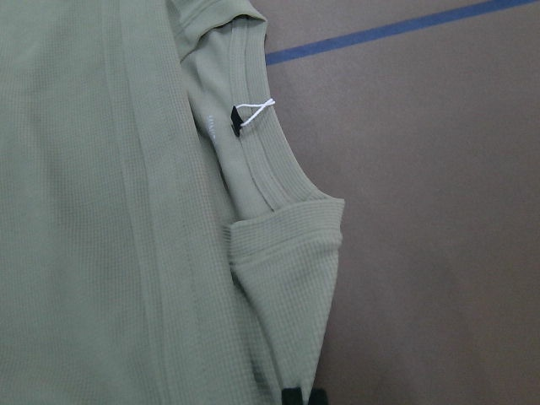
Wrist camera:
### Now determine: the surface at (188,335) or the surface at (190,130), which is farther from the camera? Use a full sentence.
Between the surface at (190,130) and the surface at (188,335), the one that lies farther from the camera is the surface at (190,130).

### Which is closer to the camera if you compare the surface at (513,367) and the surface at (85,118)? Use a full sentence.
Of the two, the surface at (513,367) and the surface at (85,118), the one nearest the camera is the surface at (513,367).

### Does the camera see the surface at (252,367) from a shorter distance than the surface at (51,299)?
Yes.

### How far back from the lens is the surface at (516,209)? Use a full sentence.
The surface at (516,209) has a depth from the camera of 23.6 centimeters.

